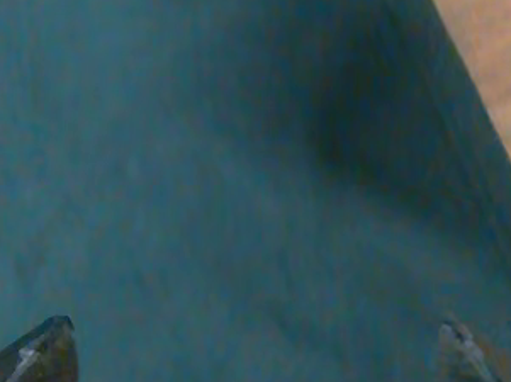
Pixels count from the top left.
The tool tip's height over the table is 13.3 cm.
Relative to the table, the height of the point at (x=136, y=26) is 0.0 cm.
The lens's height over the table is 23.2 cm.
